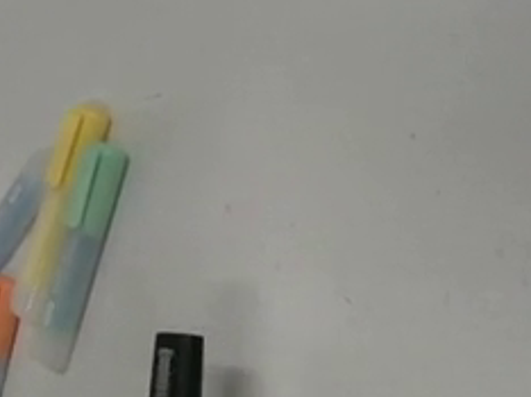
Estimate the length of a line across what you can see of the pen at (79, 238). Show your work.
True size ≈ 11.8 cm
Endpoints: (43, 363), (108, 143)
Apparent size = sqrt((108 - 43)^2 + (363 - 143)^2) = 229 px
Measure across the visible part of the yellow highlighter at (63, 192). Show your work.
True size ≈ 11.9 cm
Endpoints: (22, 316), (93, 103)
Apparent size = sqrt((93 - 22)^2 + (316 - 103)^2) = 225 px
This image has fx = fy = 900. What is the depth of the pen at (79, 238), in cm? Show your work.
Depth = focal length * true size / apparent size = 900 * 11.8 / 229 = 46.4 cm
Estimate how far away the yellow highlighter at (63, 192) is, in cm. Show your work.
Depth = focal length * true size / apparent size = 900 * 11.9 / 225 = 47.6 cm
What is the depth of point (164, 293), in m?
0.42
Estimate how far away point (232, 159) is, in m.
0.40
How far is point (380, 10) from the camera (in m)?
0.35
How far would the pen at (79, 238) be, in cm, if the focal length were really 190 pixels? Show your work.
Depth = focal length * true size / apparent size = 190 * 11.8 / 229 = 9.8 cm
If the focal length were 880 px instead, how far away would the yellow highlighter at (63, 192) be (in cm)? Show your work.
Depth = focal length * true size / apparent size = 880 * 11.9 / 225 = 46.5 cm
